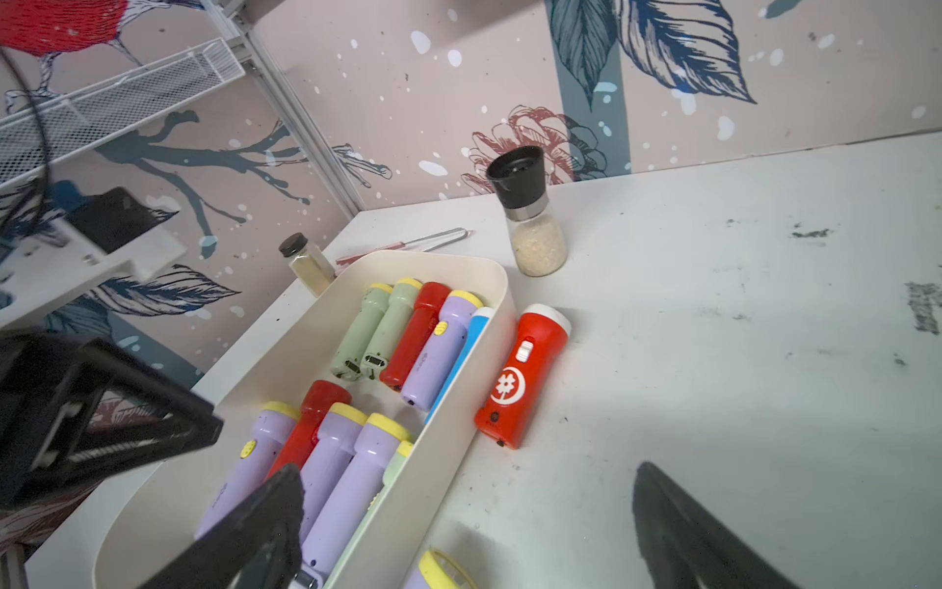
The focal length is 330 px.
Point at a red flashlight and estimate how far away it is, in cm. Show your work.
Pixel: (502, 420)
Edges: (494, 438), (553, 308)
Apparent span = √((553 - 494)² + (438 - 308)²) = 143 px
True span ≈ 11.4 cm
Depth = focal length × true span / apparent span = 330 × 11.4 / 143 = 26.3 cm
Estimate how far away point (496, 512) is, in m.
0.247
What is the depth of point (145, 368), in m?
0.202
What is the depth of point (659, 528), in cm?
8.3
